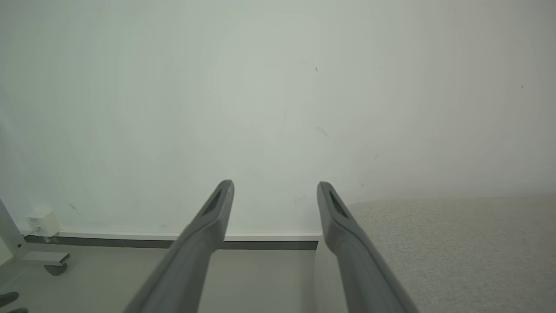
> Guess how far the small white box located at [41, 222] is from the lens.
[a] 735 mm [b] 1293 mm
a
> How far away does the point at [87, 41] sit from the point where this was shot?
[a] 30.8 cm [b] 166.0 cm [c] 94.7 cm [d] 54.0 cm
d
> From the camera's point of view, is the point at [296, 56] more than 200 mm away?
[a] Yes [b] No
a
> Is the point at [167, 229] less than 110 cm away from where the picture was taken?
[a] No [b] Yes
b
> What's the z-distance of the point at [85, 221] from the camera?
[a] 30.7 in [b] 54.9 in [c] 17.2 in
a
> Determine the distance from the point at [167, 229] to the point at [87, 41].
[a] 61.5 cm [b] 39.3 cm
a
